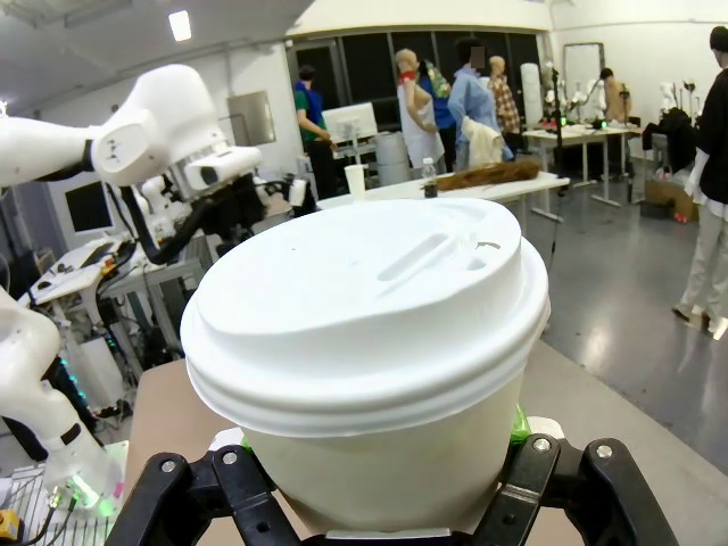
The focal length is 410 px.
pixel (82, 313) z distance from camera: 2.07 m
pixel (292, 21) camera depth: 4.66 m
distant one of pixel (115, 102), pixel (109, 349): Pixel (115, 102)
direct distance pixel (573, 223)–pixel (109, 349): 4.06 m
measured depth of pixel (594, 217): 3.79 m
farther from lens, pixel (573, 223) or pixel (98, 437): Pixel (573, 223)
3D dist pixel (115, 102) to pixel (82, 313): 4.46 m
